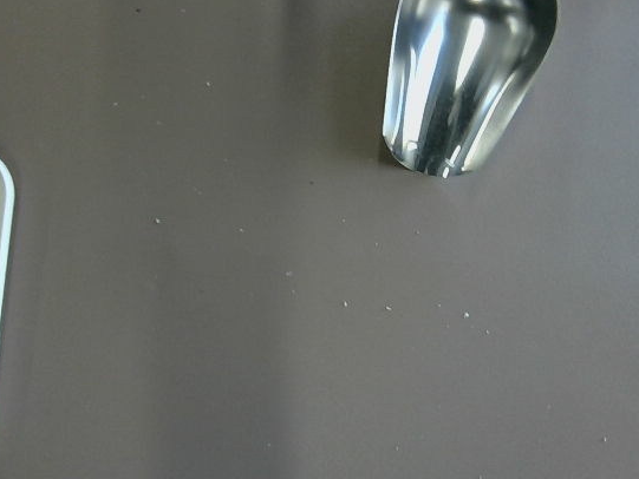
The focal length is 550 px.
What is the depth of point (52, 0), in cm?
37.5
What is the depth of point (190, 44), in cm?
37.2
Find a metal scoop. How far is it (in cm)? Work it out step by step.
Location: (477, 7)
Edge pixels: (395, 32), (544, 53)
Size in pixels = sqrt((544 - 395)**2 + (53 - 32)**2) = 150 px
Physical size ~ 9.2 cm
Distance = focal length * physical size / size in pixels = 550 * 9.2 / 150 = 33.7 cm
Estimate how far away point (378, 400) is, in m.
0.36
